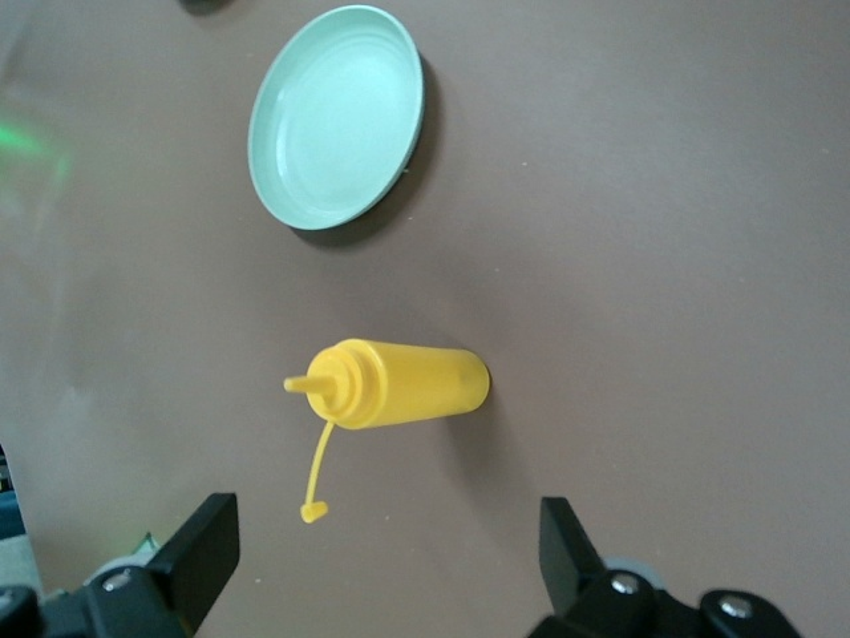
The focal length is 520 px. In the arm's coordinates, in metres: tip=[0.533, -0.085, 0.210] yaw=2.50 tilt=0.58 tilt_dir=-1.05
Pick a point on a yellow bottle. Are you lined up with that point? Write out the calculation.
Yellow bottle: pixel (361, 384)
Where the gripper would land: (571, 436)
Error right in the image ~ -0.064 m
Error up in the image ~ 0.037 m
Image right, in the arm's axes = (cos(yaw), sin(yaw)) = (cos(2.50), sin(2.50)) = (-0.801, 0.598)
Image up, in the arm's axes = (-sin(yaw), cos(yaw)) = (-0.598, -0.801)
Move = error right * image right + error up * image up = -0.064 * (-0.801, 0.598) + 0.037 * (-0.598, -0.801) = (0.029, -0.068) m
Target = tip + move = (0.533, -0.085) + (0.029, -0.068) = (0.562, -0.153) m
Length of the move = sqrt(0.029**2 + (-0.068)**2) = 0.074 m
Lined up (within 0.02 m)? 0.074 >= 0.02, so no
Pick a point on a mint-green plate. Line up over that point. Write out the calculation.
Mint-green plate: pixel (340, 99)
Where the gripper would land: (571, 436)
Error right in the image ~ -0.198 m
Error up in the image ~ 0.294 m
Image right, in the arm's axes = (cos(yaw), sin(yaw)) = (cos(2.50), sin(2.50)) = (-0.801, 0.598)
Image up, in the arm's axes = (-sin(yaw), cos(yaw)) = (-0.598, -0.801)
Move = error right * image right + error up * image up = -0.198 * (-0.801, 0.598) + 0.294 * (-0.598, -0.801) = (-0.017, -0.354) m
Target = tip + move = (0.533, -0.085) + (-0.017, -0.354) = (0.516, -0.439) m
Length of the move = sqrt((-0.017)**2 + (-0.354)**2) = 0.354 m
Lined up already (within 0.02 m)? 0.354 >= 0.02, so no
